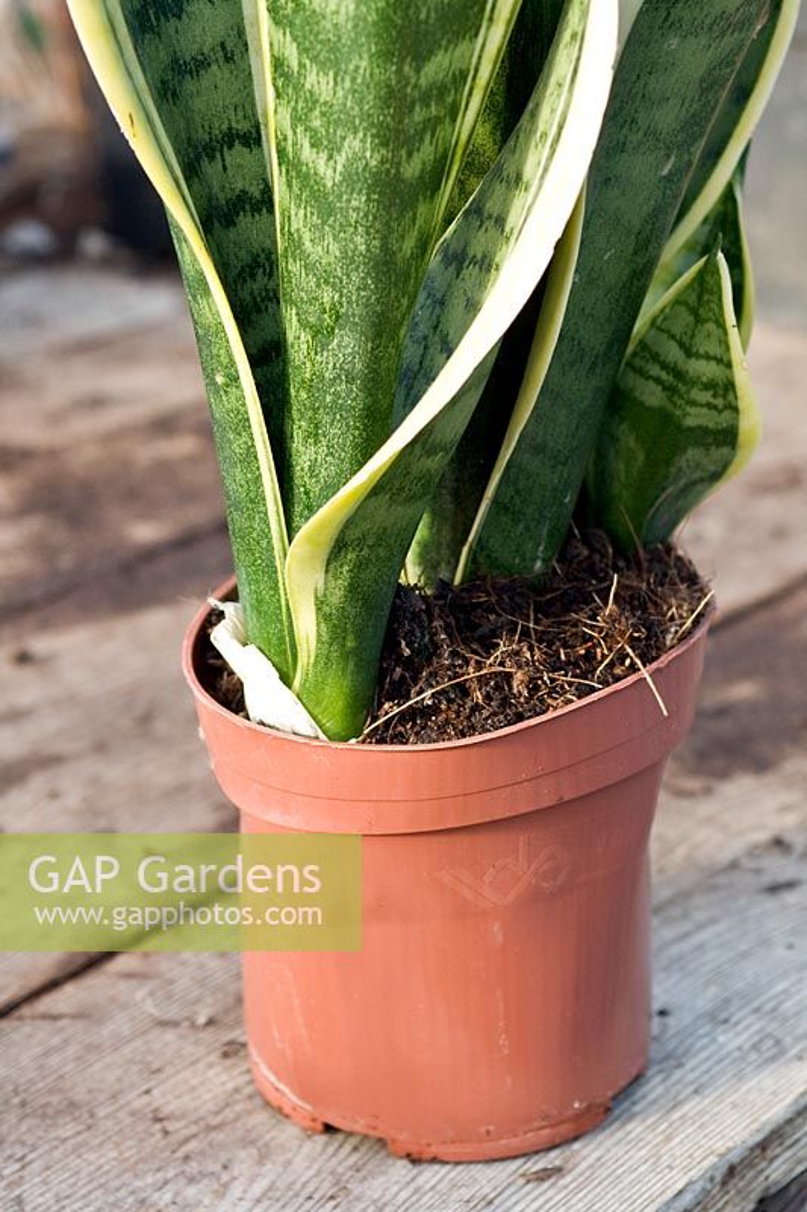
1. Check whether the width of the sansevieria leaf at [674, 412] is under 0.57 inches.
no
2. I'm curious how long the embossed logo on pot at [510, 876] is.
1.2 inches
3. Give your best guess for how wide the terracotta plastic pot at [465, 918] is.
4.7 inches
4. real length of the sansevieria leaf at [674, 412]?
2.9 inches
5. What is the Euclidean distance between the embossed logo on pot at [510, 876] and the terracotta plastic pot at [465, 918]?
0.6 inches
